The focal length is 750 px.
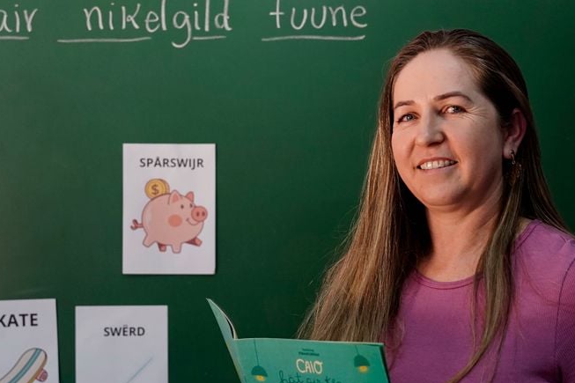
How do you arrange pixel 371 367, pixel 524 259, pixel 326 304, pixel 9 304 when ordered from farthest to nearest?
pixel 9 304 > pixel 326 304 > pixel 524 259 > pixel 371 367

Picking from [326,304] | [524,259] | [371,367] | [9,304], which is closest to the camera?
[371,367]

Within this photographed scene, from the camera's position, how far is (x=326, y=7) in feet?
5.81

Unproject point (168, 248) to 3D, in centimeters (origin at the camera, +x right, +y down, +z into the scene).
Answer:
(-27, 13, 170)

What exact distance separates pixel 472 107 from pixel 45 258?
3.41 feet

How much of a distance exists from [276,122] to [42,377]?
0.79 meters

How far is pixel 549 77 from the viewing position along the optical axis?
5.90ft

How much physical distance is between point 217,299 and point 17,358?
0.48m

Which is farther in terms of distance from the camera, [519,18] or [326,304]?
[519,18]

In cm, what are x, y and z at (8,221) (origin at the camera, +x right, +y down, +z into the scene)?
(-64, 7, 168)

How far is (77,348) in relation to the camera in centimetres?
166

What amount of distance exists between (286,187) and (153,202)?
31 centimetres

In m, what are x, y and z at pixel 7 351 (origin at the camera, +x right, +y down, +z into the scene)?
(-0.63, 0.36, 1.65)

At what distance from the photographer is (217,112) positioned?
1744mm

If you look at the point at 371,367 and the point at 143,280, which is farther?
the point at 143,280

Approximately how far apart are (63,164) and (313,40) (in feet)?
2.08

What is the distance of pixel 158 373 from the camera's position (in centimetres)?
168

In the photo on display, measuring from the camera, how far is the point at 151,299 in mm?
1694

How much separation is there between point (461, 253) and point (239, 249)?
0.71m

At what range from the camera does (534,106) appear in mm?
1797

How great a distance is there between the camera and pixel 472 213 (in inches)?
43.7

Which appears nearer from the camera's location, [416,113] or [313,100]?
[416,113]

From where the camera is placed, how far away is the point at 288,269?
5.69 feet
